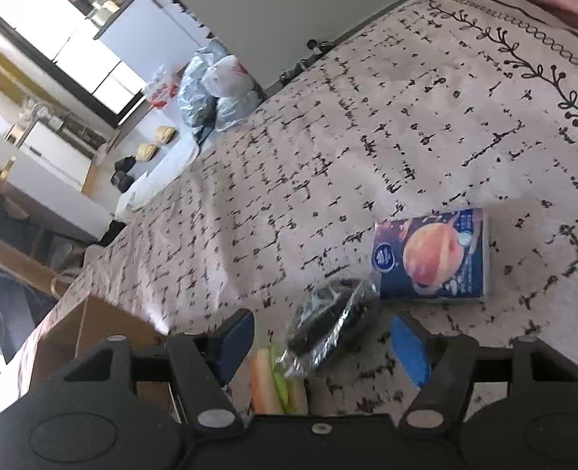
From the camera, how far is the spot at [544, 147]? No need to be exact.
Approximately 18cm.

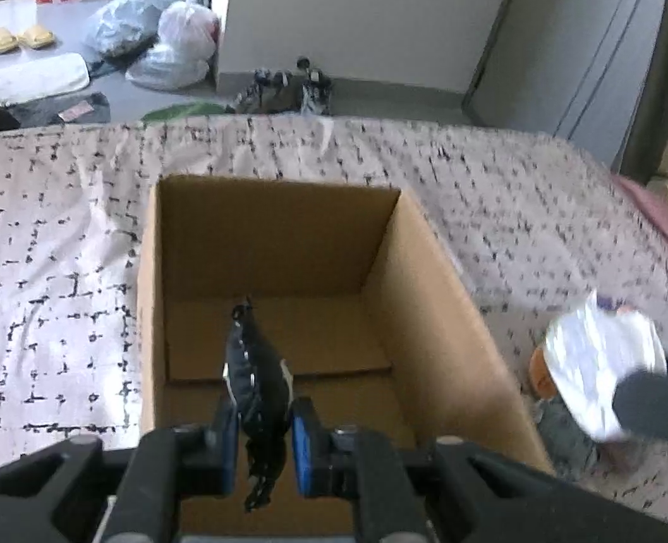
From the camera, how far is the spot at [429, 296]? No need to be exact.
Approximately 26cm.

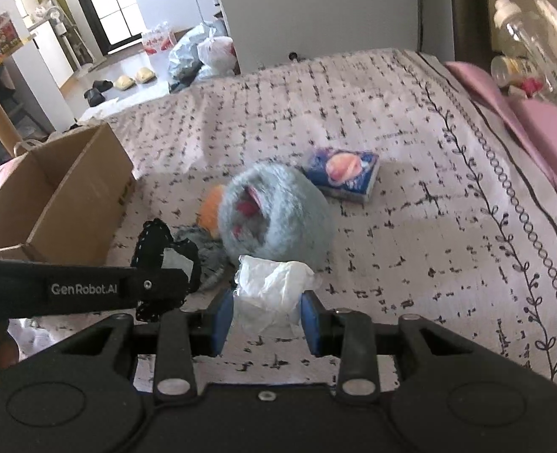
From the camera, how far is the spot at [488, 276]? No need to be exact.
Approximately 21cm.

